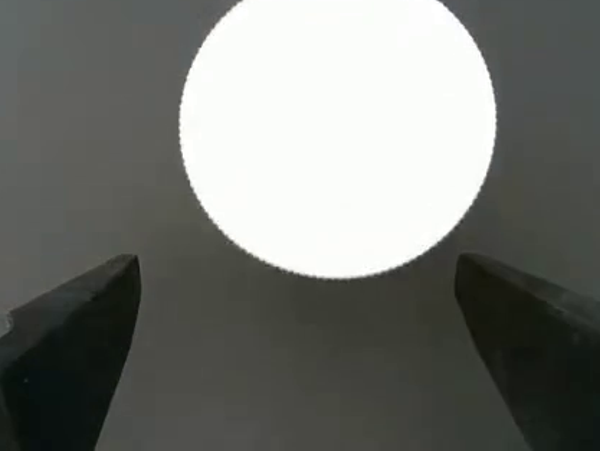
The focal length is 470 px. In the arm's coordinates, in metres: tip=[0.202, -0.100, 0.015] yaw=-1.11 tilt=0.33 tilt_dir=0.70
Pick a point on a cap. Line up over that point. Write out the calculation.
Cap: pixel (338, 120)
Going straight down, the gripper lands at: (293, 256)
Offset right in the image ~ 0.007 m
Offset up in the image ~ 0.032 m
Image right, in the arm's axes = (cos(yaw), sin(yaw)) = (cos(-1.11), sin(-1.11)) = (0.445, -0.896)
Image up, in the arm's axes = (-sin(yaw), cos(yaw)) = (0.896, 0.445)
Move = offset right * image right + offset up * image up = 0.007 * (0.445, -0.896) + 0.032 * (0.896, 0.445) = (0.032, 0.008) m
New position = tip + move = (0.202, -0.100) + (0.032, 0.008) = (0.234, -0.092) m
Distance to move = sqrt(0.032**2 + 0.008**2) = 0.033 m
Lined up to begin with (within 0.02 m)? 0.033 >= 0.02, so no
